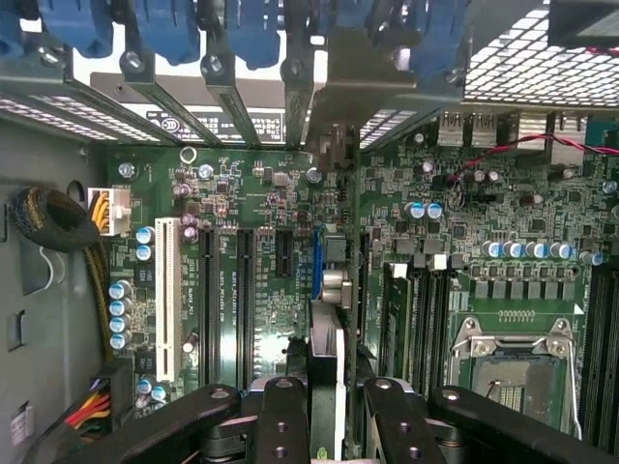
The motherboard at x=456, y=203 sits 8.4 inches from the camera.
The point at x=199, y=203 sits 8.1 inches from the camera.
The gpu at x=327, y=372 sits 4.7 inches from the camera.
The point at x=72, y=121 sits 5.6 inches from the camera.
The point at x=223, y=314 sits 8.3 inches from the camera.
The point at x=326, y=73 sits 3.8 inches from the camera.
